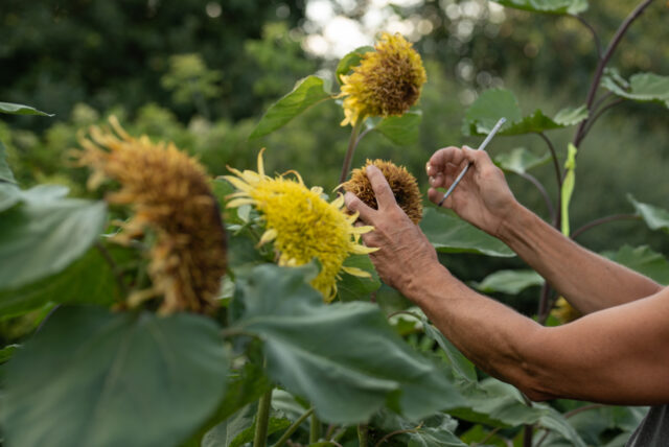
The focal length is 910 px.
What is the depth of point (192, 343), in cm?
71.8
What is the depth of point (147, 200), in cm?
73.8
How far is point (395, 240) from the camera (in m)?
1.127
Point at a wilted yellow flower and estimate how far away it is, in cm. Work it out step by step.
Location: (163, 213)
Endpoints: (111, 117), (213, 307)
Size in pixels = sqrt((213 - 111)**2 + (307 - 117)**2) = 216 px
Actual size ~ 17.8 cm
Distance from the camera = focal length * actual size / size in pixels = 910 * 17.8 / 216 = 75.0 cm
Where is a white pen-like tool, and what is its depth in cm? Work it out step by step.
Location: (469, 164)
Endpoints: (438, 205), (504, 118)
Size in pixels = sqrt((504 - 438)**2 + (205 - 118)**2) = 109 px
Actual size ~ 15.2 cm
Distance from the camera = focal length * actual size / size in pixels = 910 * 15.2 / 109 = 126.9 cm
